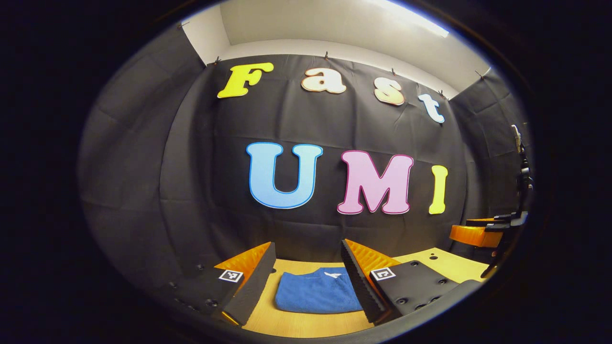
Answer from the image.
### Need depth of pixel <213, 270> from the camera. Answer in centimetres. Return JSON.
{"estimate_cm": 6.7}

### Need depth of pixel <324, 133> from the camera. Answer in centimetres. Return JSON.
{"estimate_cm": 65.5}

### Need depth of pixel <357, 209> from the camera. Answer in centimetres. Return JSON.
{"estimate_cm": 62.8}

